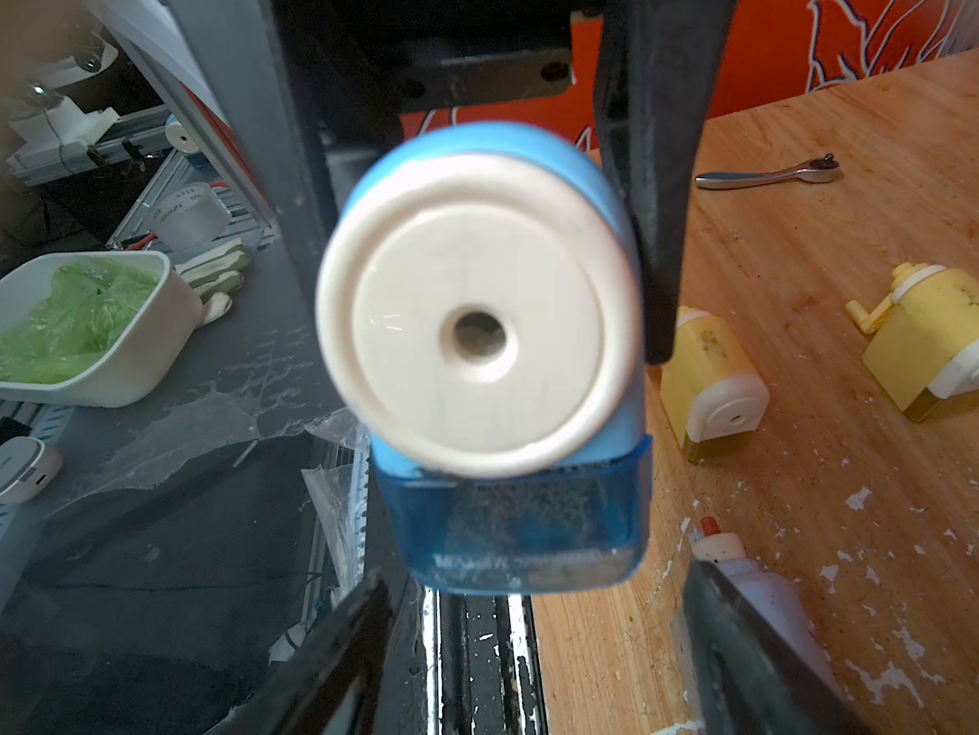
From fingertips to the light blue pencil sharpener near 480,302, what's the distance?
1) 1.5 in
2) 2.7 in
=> 2) 2.7 in
